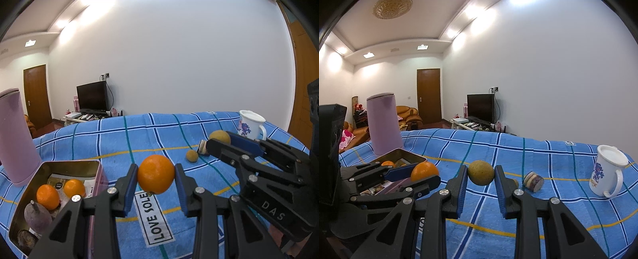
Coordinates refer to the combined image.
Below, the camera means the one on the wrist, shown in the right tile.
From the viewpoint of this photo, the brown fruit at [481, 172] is 10.8 centimeters away.
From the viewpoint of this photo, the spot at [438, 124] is 397.6 centimeters away.
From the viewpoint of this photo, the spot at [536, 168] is 28.2 centimeters away.
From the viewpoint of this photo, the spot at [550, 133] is 115.8 centimeters away.
